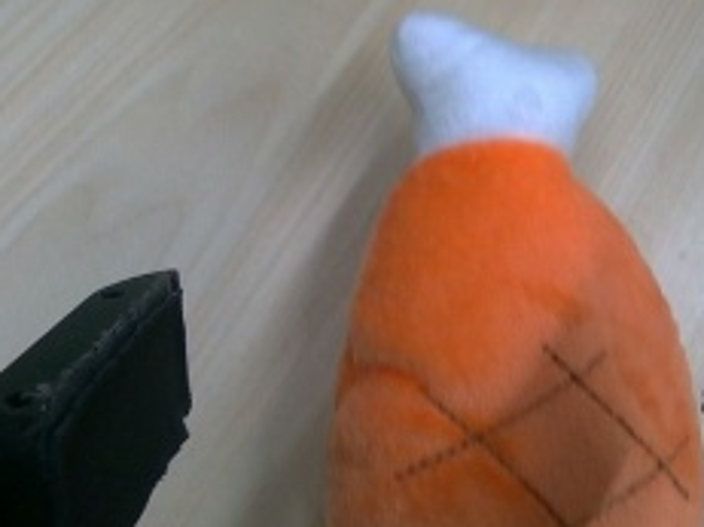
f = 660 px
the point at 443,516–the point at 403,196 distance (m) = 0.062
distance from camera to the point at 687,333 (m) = 0.170
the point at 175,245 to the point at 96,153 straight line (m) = 0.033
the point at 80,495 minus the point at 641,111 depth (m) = -0.118
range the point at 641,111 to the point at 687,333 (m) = 0.066
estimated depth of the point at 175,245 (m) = 0.169
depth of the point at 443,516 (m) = 0.109
